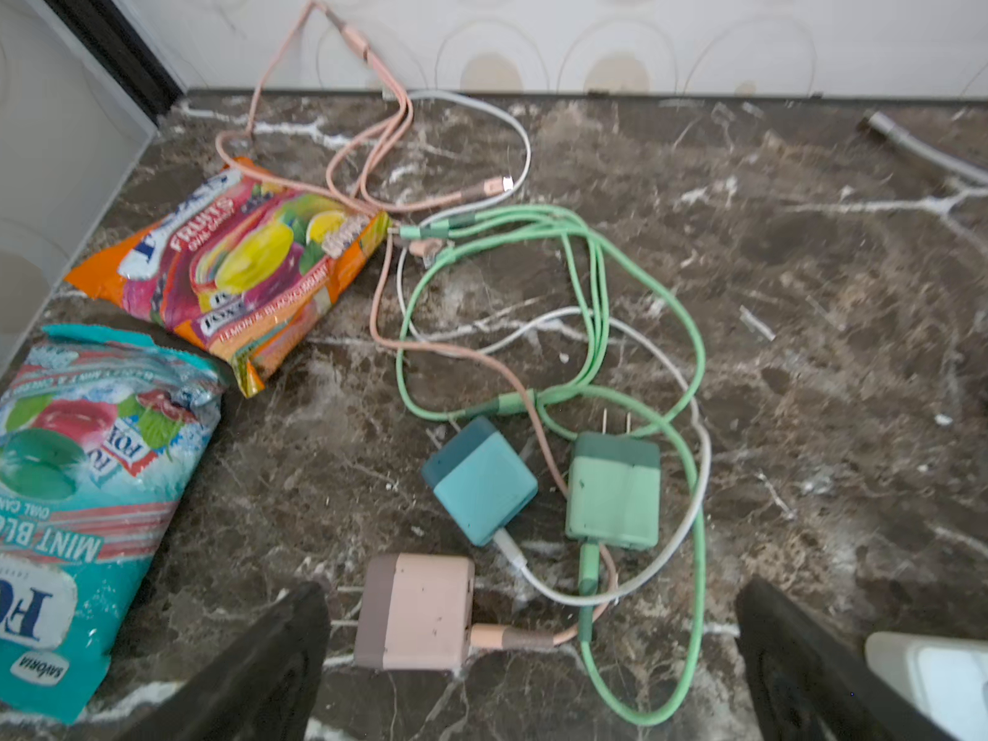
Q1. For alignment with the marble, how much vertical motion in the tool frame does the gripper need?
A1. Up 3.6cm.

Q2. Approach-axis distance from fingertips to the marble, please.
A2. 21.5cm.

Q3. What's the horizontal offset of the marble from the tool tip in this view?
A3. Right 19.0cm.

